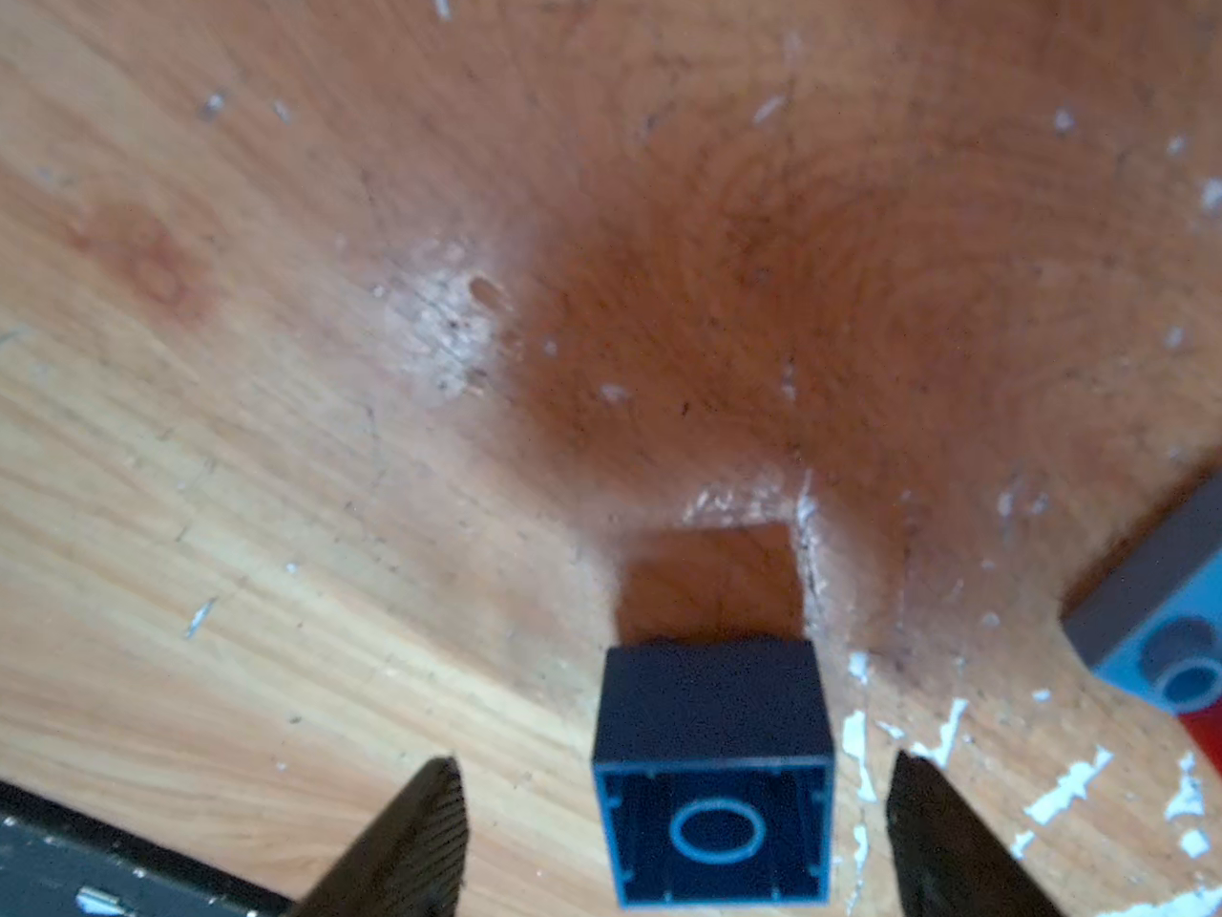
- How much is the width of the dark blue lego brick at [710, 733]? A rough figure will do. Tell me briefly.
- The dark blue lego brick at [710, 733] measures 3 cm across.
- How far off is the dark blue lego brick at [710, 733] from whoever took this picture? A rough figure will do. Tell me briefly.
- The camera sees the dark blue lego brick at [710, 733] at a depth of 9 cm.
